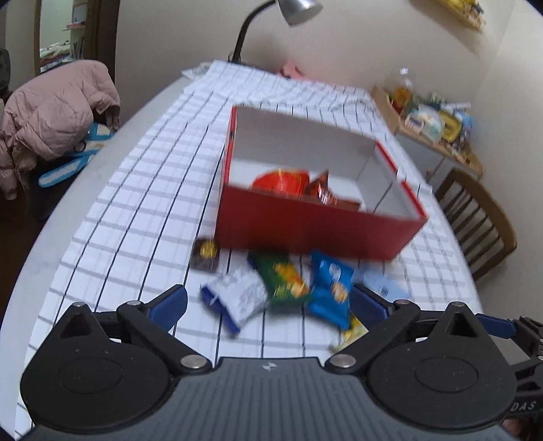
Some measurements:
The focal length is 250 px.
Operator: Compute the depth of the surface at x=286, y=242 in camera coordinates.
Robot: 31.5 cm
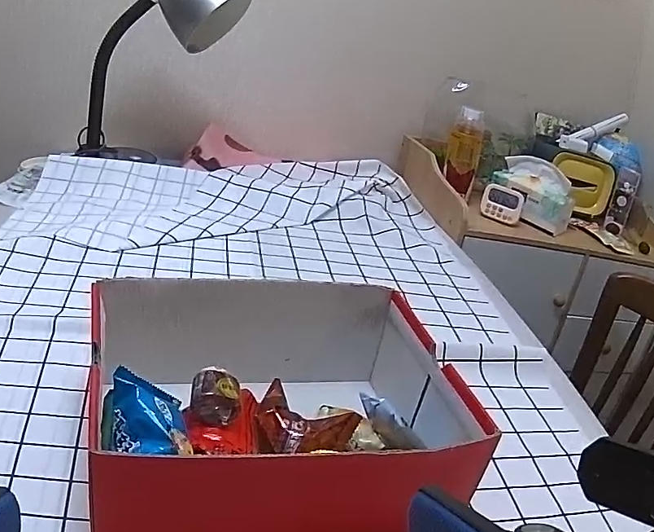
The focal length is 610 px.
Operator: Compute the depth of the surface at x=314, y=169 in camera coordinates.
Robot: 111.4 cm
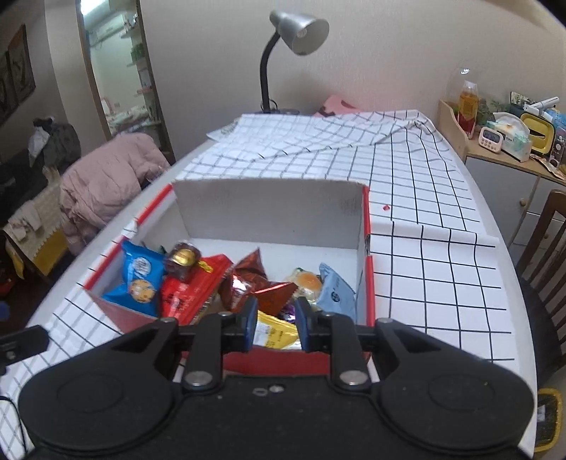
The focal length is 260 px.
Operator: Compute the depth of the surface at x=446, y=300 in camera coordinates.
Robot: 28.3 cm
